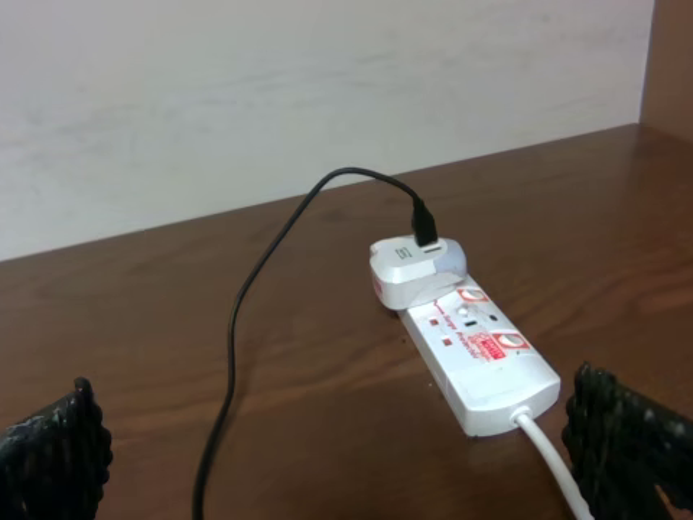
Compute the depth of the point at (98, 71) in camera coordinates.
0.501 m.

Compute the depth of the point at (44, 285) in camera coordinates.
0.515 m.

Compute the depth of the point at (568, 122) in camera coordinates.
0.661 m.

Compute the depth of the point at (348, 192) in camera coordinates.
0.614 m.

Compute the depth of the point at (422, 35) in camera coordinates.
0.561 m.

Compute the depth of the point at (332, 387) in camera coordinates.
0.330 m.

